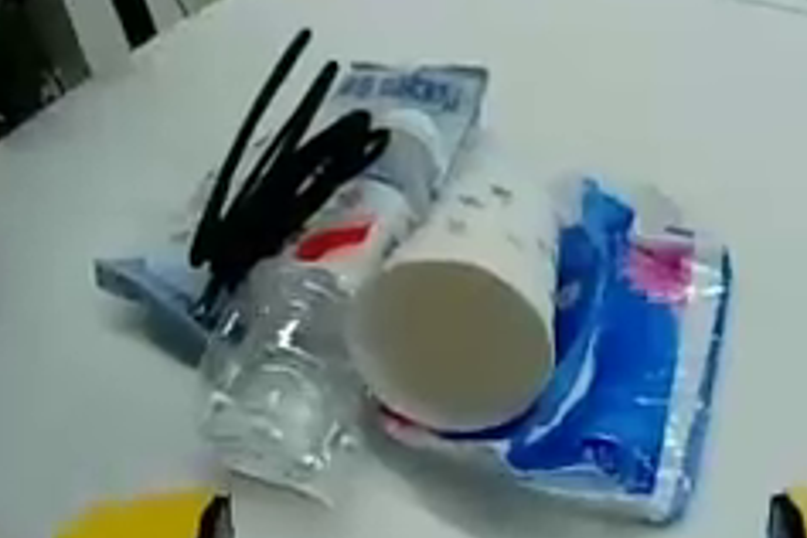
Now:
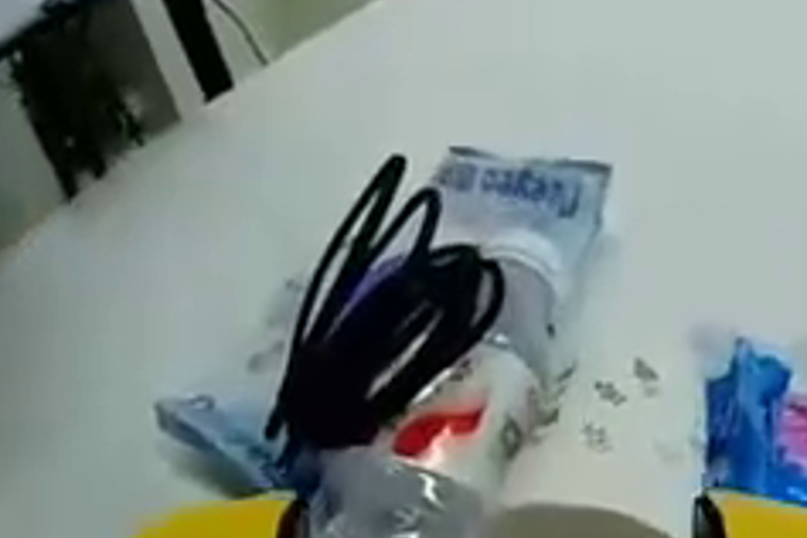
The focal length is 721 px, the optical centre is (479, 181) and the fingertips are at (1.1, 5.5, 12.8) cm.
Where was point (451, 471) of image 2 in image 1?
[340, 273]
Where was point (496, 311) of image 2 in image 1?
[380, 152]
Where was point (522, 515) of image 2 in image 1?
[394, 281]
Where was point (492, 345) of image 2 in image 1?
[376, 179]
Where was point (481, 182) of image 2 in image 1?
[379, 88]
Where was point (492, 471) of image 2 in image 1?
[374, 273]
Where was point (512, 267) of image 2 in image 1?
[399, 134]
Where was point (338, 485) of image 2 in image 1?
[248, 305]
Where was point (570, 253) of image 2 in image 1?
[450, 138]
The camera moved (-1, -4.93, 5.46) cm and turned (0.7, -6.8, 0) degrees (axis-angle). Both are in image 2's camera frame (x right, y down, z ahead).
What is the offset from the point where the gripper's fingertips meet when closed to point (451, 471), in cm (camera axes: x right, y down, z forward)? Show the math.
Match in image 1: (340, 273)
Lens distortion: too large to triangulate
Depth ≈ 19.6 cm
Right of the camera ≈ -0.8 cm
Down from the camera ≈ 8.4 cm
Offset = (right, down, depth) − fingertips = (-0.8, 8.4, 19.6) − (1.1, 5.5, 12.8) = (-1.9, 2.9, 6.8) cm
Would closing now pinch that exact spot? no
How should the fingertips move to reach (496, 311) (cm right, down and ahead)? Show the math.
Match in image 1: (380, 152)
Lens distortion: small
Corrected for the turn = (380, 152) rotated by (-0.7, 6.8, 0) degrees = (466, 161)
Shift in y = 161 − 311 = -150 px
Pixels from centre = 161 − 181 = -20 px
Depth = (focal length × move down − pixels from centre × move ahead) ÷ shift = (721 × (-4.93) − (-20) × 5.46) ÷ (-150) = (-3554.53 − (-109.2)) ÷ (-150) = -3445.33 ÷ (-150) = 23.0 cm
Right of the camera = (x − centre x) × depth ÷ focal length = (496 − 479) × 23.0 ÷ 721 = 0.5 cm
Down from the camera = (y − centre y) × depth ÷ focal length = (311 − 181) × 23.0 ÷ 721 = 4.1 cm
Offset = (right, down, depth) − fingertips = (0.5, 4.1, 23.0) − (1.1, 5.5, 12.8) = (-0.6, -1.4, 10.2) cm
Would closing now pinch that exact spot? no
